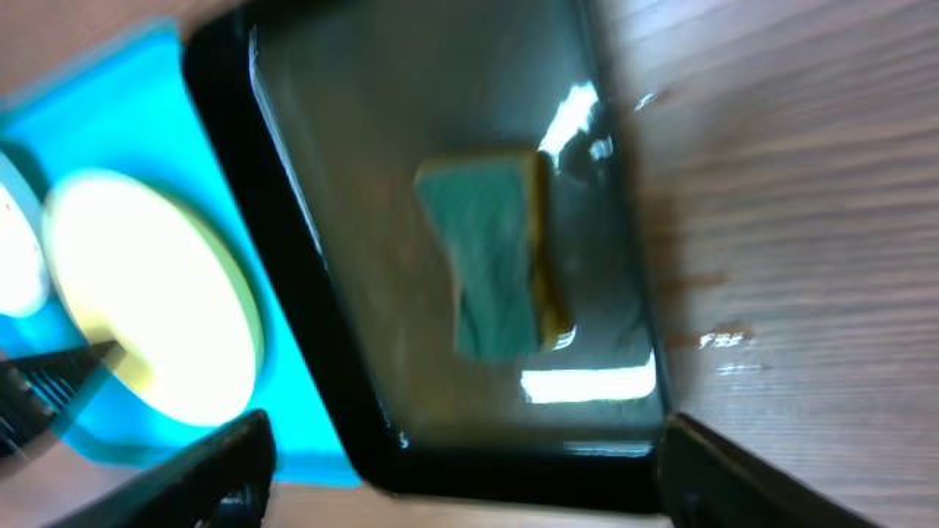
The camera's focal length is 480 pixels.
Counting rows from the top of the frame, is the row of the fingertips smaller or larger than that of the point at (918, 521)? Smaller.
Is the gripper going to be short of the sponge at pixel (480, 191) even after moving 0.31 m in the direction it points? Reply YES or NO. NO.
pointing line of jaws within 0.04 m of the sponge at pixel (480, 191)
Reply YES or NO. YES.
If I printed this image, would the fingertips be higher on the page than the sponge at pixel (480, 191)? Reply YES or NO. NO.
